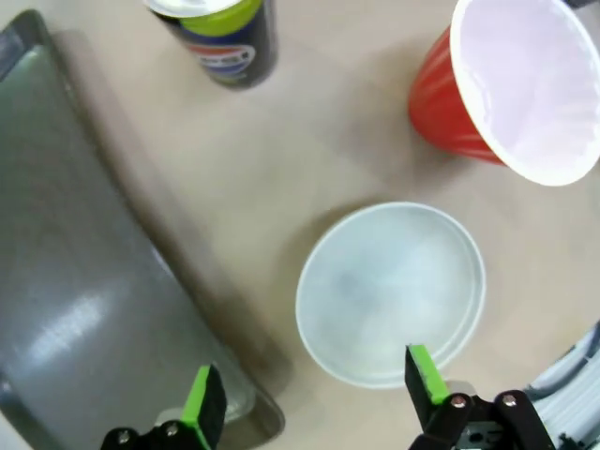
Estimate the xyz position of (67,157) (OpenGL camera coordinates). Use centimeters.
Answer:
(-15.0, 5.0, -19.0)

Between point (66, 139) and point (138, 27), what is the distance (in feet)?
0.290

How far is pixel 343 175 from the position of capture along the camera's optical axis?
21.7 cm

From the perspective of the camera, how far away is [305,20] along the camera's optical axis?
0.194m

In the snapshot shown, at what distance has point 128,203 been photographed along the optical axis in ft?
0.658

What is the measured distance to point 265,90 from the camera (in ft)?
0.656

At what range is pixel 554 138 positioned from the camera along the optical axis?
0.131 meters

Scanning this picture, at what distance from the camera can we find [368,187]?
0.221m

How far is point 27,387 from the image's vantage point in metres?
0.213

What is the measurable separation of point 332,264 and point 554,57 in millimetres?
181

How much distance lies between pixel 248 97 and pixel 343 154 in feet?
0.231

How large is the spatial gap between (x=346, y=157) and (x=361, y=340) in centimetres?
12.6

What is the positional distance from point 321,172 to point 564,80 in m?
0.158

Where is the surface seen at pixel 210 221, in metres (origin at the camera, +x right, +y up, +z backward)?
(-0.052, 0.007, -0.211)

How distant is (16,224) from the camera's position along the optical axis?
19.2 cm

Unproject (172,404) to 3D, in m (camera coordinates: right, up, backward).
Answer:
(-0.094, -0.135, -0.232)

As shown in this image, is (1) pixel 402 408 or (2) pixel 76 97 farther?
(1) pixel 402 408

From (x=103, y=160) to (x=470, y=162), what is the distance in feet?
0.841

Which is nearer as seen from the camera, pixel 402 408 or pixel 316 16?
pixel 316 16

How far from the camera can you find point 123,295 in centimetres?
21.1
